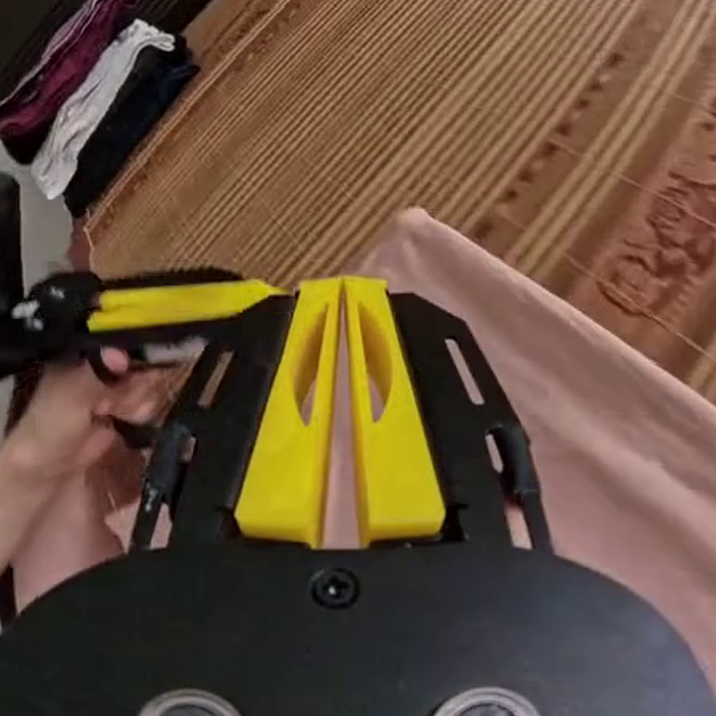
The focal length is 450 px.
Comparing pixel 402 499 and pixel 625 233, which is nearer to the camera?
pixel 402 499

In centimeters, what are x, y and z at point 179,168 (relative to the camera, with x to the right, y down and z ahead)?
(-23.3, -23.4, 51.2)

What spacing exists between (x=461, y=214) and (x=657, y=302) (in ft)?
0.472

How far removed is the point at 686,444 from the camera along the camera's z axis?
200mm

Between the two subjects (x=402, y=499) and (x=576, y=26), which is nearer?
(x=402, y=499)

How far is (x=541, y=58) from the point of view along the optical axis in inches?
11.48

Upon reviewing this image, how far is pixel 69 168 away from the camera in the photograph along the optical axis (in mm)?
548

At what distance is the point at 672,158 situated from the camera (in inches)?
8.97

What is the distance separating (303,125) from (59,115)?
441 mm

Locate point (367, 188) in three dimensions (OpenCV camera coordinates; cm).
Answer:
(0.8, -13.7, 34.8)

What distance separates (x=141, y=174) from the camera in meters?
0.562

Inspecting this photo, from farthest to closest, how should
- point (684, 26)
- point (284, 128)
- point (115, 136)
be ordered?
point (115, 136) > point (284, 128) > point (684, 26)

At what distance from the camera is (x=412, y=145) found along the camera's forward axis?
0.337 meters

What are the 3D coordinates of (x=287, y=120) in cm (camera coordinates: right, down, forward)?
(-7.6, -25.0, 42.8)

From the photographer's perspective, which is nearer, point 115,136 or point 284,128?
point 284,128

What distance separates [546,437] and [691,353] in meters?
0.092

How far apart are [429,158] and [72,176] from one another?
555mm

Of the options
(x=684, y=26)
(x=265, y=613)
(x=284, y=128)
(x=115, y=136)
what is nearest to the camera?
(x=265, y=613)

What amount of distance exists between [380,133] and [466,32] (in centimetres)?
13.5

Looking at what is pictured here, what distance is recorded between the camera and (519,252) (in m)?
0.270

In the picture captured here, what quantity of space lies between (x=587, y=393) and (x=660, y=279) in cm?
7.8

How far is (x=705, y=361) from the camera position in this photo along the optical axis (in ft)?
0.664

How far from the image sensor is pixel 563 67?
279 mm
